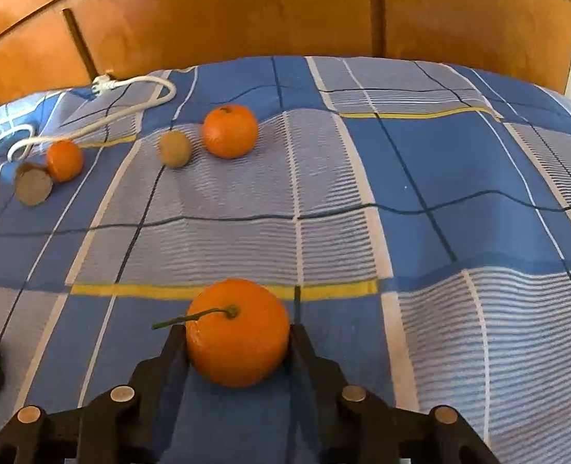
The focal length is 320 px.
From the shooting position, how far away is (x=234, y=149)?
0.667ft

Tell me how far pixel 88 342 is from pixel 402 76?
1.151ft

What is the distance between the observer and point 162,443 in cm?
6.3

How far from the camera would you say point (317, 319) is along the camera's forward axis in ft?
0.427

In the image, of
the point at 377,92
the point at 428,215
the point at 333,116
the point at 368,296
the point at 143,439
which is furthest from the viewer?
the point at 377,92

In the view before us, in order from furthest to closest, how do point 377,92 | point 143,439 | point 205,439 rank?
1. point 377,92
2. point 205,439
3. point 143,439

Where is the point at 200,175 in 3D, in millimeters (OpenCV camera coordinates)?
(-55, -38, 203)

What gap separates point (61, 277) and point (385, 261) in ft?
0.587

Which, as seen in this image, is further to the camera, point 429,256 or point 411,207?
point 411,207

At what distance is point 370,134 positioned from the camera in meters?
0.219

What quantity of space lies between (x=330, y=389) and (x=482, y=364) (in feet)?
0.228

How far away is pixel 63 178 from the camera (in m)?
0.214

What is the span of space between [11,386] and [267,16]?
42.1 cm

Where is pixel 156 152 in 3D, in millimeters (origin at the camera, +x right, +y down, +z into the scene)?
(-99, -63, 227)

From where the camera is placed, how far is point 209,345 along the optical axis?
96 mm

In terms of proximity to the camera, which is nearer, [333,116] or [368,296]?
[368,296]

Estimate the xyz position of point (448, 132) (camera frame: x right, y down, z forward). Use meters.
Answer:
(0.127, -0.076, 0.214)

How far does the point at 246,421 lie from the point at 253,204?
11.6 cm

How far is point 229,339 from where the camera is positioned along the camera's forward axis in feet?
0.315

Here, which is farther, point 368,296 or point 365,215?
point 365,215

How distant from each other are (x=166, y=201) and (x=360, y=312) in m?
0.133

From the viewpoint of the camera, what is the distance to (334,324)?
128 millimetres

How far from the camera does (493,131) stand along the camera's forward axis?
0.682 feet
